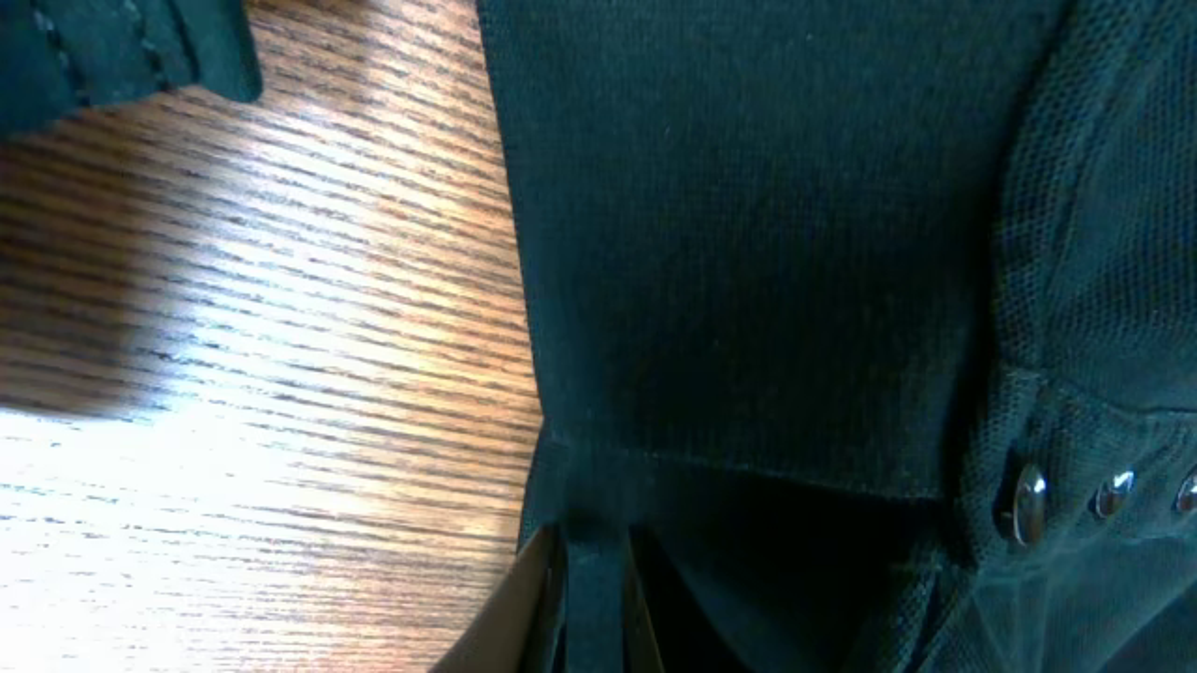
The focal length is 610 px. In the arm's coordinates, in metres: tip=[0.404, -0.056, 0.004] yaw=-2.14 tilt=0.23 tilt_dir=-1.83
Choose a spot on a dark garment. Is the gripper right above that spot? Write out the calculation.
Dark garment: pixel (94, 53)
Spot straight below the gripper: (586, 529)
Gap right in the picture ≈ -0.045 m
Gap up in the picture ≈ 0.070 m
Picture right, in the arm's axes = (cos(yaw), sin(yaw)) = (cos(-2.14), sin(-2.14)) = (-0.539, -0.842)
Picture up, in the arm's axes = (-sin(yaw), cos(yaw)) = (0.842, -0.539)
Move = gap right * picture right + gap up * picture up = -0.045 * (-0.539, -0.842) + 0.070 * (0.842, -0.539) = (0.083, 0.000) m
Goal = tip + move = (0.404, -0.056) + (0.083, 0.000) = (0.487, -0.056) m
Length of the move = sqrt(0.083^2 + 0.000^2) = 0.083 m
Lined up (within 0.02 m)? 0.083 >= 0.02, so no
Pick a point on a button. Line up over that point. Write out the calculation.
Button: pixel (1029, 513)
Spot straight below the gripper: (586, 529)
Gap right in the picture ≈ 0.052 m
Gap up in the picture ≈ 0.018 m
Picture right, in the arm's axes = (cos(yaw), sin(yaw)) = (cos(-2.14), sin(-2.14)) = (-0.539, -0.842)
Picture up, in the arm's axes = (-sin(yaw), cos(yaw)) = (0.842, -0.539)
Move = gap right * picture right + gap up * picture up = 0.052 * (-0.539, -0.842) + 0.018 * (0.842, -0.539) = (-0.013, -0.053) m
Goal = tip + move = (0.404, -0.056) + (-0.013, -0.053) = (0.391, -0.109) m
Length of the move = sqrt((-0.013)^2 + (-0.053)^2) = 0.055 m
Lined up before the move (within 0.02 m)? 0.055 >= 0.02, so no
